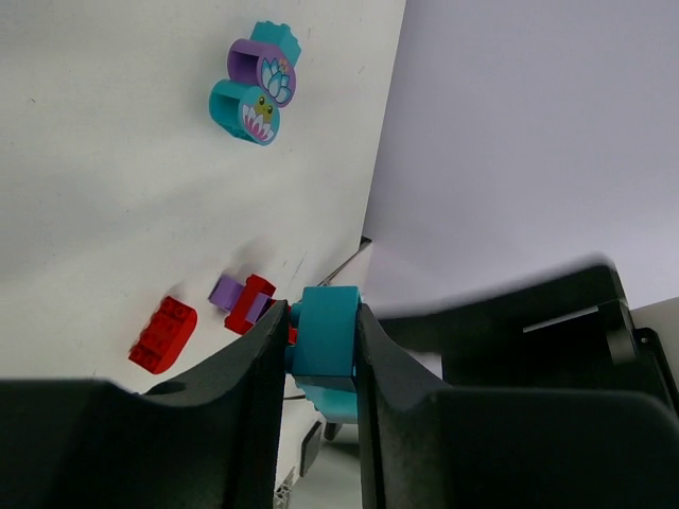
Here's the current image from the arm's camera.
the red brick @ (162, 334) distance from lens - 360 millimetres.
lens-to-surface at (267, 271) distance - 527 millimetres.
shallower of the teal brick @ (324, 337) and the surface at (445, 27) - The teal brick @ (324, 337).
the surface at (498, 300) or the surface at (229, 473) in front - The surface at (229, 473).
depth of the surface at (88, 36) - 238 millimetres.
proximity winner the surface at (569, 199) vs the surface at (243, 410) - The surface at (243, 410).
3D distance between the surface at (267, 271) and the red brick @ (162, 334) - 185 millimetres.
